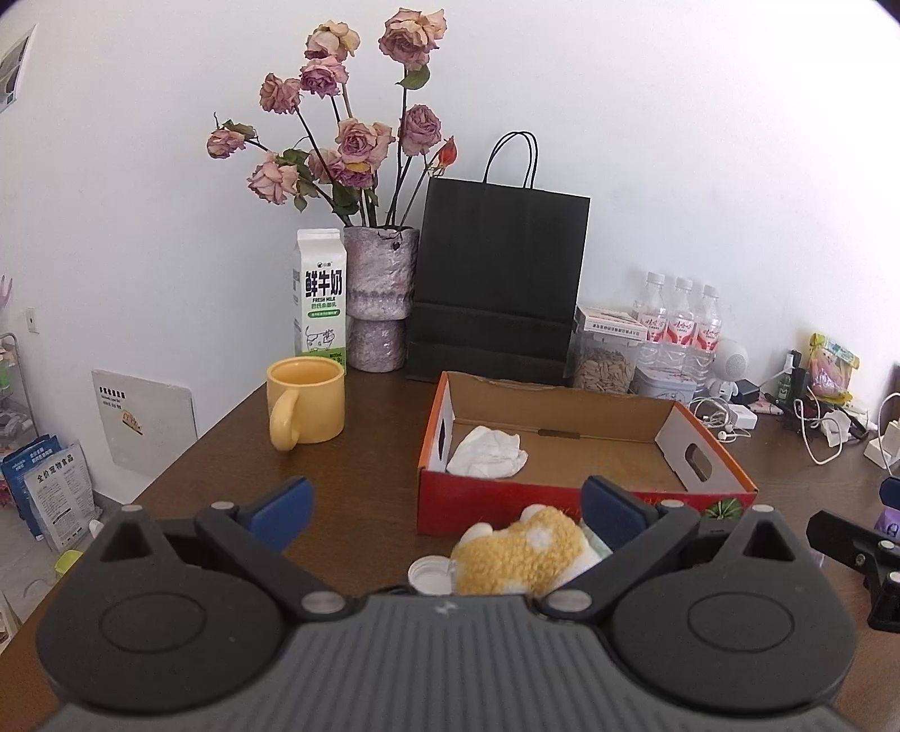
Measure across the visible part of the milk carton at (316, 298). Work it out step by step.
True span ≈ 8.0 cm
Edge pixels: (293, 298), (345, 298)
Apparent span = 345 − 293 = 52 px
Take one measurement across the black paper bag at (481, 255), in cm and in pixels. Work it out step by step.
True span ≈ 25.0 cm
Edge pixels: (419, 247), (580, 270)
Apparent span = √((580 − 419)² + (270 − 247)²) = 163 px
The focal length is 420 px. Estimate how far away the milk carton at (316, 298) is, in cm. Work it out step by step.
Distance = focal length × true span / apparent span = 420 × 8.0 / 52 = 64.6 cm
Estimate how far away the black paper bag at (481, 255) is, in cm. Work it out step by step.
Distance = focal length × true span / apparent span = 420 × 25.0 / 163 = 64.4 cm
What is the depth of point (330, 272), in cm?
60.5
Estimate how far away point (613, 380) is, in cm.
65.8
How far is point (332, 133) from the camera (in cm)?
66.9
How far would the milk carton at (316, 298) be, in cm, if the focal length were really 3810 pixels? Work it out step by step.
Distance = focal length × true span / apparent span = 3810 × 8.0 / 52 = 586.2 cm
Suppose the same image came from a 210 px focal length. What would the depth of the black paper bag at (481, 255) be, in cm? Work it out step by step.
Distance = focal length × true span / apparent span = 210 × 25.0 / 163 = 32.2 cm
